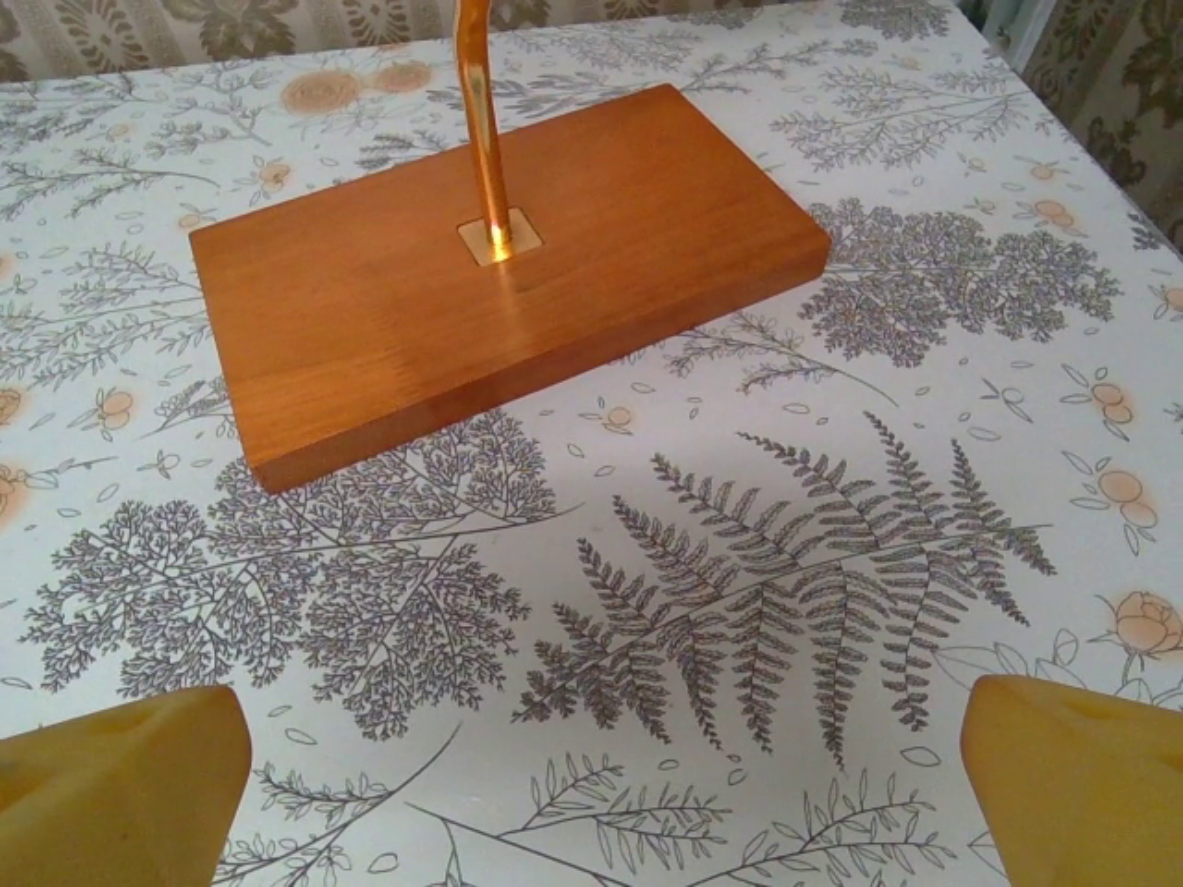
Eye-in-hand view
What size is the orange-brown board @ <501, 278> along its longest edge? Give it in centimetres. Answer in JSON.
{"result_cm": 20.9}

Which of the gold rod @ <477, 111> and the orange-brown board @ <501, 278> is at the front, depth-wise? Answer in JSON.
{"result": "gold rod"}

